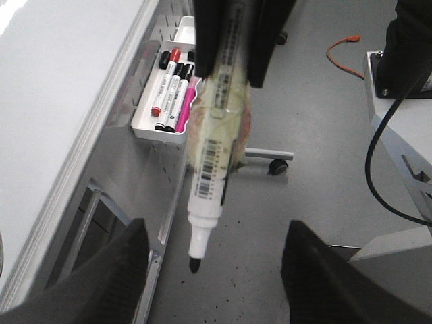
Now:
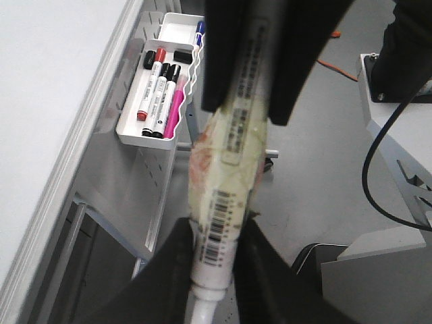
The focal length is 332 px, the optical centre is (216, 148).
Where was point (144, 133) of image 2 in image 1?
[157, 128]
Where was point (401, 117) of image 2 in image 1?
[407, 113]
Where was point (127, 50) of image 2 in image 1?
[143, 49]
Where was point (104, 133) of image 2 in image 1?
[120, 127]
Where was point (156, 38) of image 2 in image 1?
[172, 39]
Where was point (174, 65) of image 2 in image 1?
[188, 65]
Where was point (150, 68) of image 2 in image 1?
[165, 67]
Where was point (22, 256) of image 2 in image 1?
[41, 228]
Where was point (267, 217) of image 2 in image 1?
[281, 218]
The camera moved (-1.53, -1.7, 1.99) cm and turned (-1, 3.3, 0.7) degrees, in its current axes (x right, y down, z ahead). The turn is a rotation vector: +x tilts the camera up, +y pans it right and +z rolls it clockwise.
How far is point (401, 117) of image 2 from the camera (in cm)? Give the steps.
Match in image 1: (407, 113)
Lens distortion: small
Without the rotation = (407, 113) rotated by (1, -3.3, -0.7) degrees = (382, 106)
Disparity in x = 382 − 401 = -19 px
Pixels from centre = 382 − 216 = 166 px
Depth = (focal length × move right − pixels from centre × move ahead) ÷ disparity = (332 × (-1.53) − 166 × 1.99) ÷ (-19) = (-507.96 − 330.34) ÷ (-19) = -838.3 ÷ (-19) = 44.1 cm
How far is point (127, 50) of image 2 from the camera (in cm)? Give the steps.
Match in image 1: (143, 49)
Lens distortion: small
Without the rotation = (143, 49) rotated by (1, -3.3, -0.7) degrees = (121, 42)
Disparity in y = 42 − 50 = -8 px, too small to triangulate
Depth ≈ 38.6 cm
